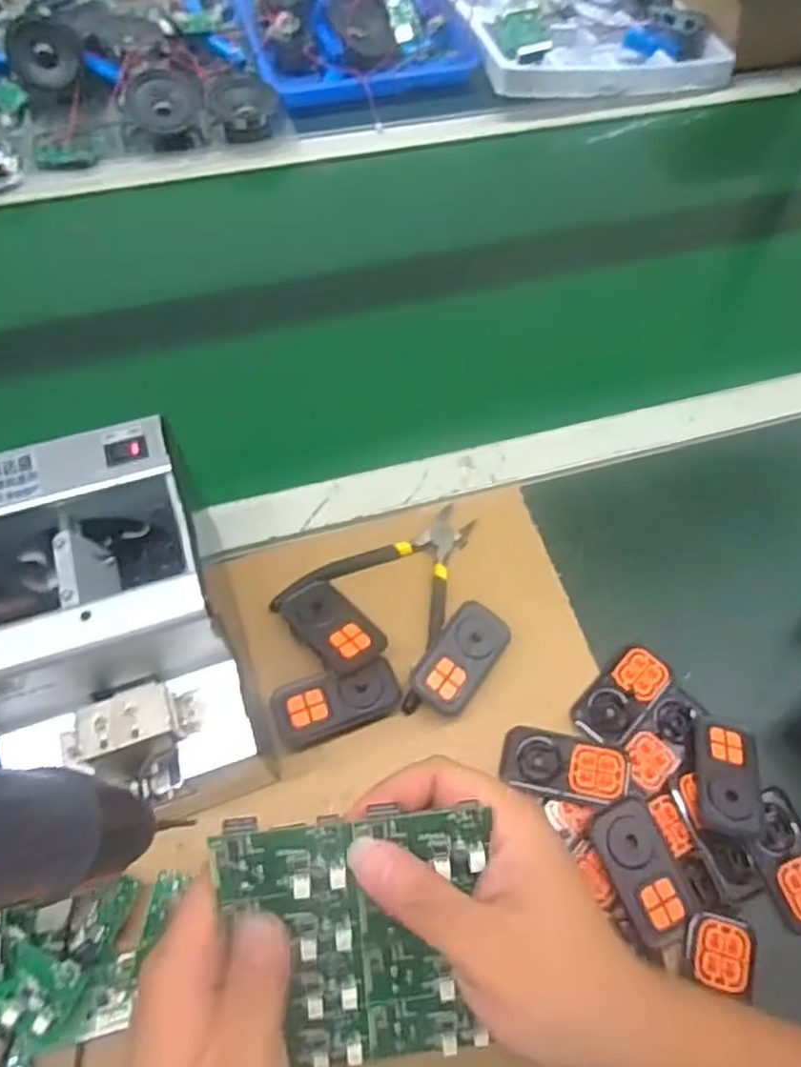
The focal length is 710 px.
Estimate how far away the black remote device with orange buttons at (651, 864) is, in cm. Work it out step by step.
Edge pixels: (604, 809), (674, 939)
Physical span ≈ 8.3 cm
Span in the image = √((674 − 604)² + (939 − 809)²) = 148 px
Depth = focal length × physical span ÷ span in the image = 710 × 8.3 ÷ 148 = 39.8 cm
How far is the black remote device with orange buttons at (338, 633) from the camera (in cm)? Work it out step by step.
Edge pixels: (296, 592), (368, 663)
Physical span ≈ 6.6 cm
Span in the image = √((368 − 296)² + (663 − 592)²) = 101 px
Depth = focal length × physical span ÷ span in the image = 710 × 6.6 ÷ 101 = 46.4 cm
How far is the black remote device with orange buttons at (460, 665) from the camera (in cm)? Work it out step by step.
Edge pixels: (485, 605), (417, 704)
Physical span ≈ 7.7 cm
Span in the image = √((485 − 417)² + (704 − 605)²) = 120 px
Depth = focal length × physical span ÷ span in the image = 710 × 7.7 ÷ 120 = 45.6 cm
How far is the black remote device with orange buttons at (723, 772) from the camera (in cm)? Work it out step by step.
Edge pixels: (722, 723), (734, 839)
Physical span ≈ 7.0 cm
Span in the image = √((734 − 722)² + (839 − 723)²) = 117 px
Depth = focal length × physical span ÷ span in the image = 710 × 7.0 ÷ 117 = 42.5 cm
